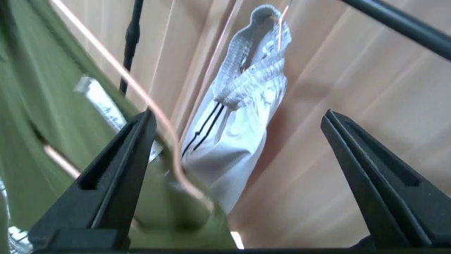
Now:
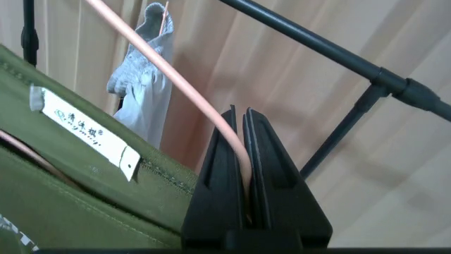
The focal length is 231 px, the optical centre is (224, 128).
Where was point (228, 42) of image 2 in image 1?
[327, 49]
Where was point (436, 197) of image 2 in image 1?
out of view
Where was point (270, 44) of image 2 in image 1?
[380, 54]
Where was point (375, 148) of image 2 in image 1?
out of view
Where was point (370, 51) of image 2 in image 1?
out of view
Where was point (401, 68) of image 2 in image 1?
out of view
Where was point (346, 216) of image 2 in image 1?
out of view
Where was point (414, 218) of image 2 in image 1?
out of view
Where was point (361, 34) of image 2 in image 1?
out of view
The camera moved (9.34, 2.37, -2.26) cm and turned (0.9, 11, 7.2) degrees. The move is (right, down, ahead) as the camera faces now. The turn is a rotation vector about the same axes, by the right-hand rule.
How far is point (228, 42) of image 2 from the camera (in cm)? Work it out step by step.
Match in image 1: (327, 49)
Lens distortion: small
With the camera's turn undone = (327, 49) rotated by (-0.9, -11, -7.2) degrees = (268, 49)
Shift in x = 268 - 228 = 40 px
Pixels from centre = 268 - 224 = 44 px
Depth = (focal length * move right - pixels from centre * move ahead) / shift = (231 * 9.34 - 44 * (-2.26)) / 40 = (2157.54 - (-99.44)) / 40 = 2256.98 / 40 = 56.4 cm
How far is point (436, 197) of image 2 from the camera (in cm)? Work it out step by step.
Match in image 1: out of view, so can't triangulate
Estimated depth ≈ 63.9 cm
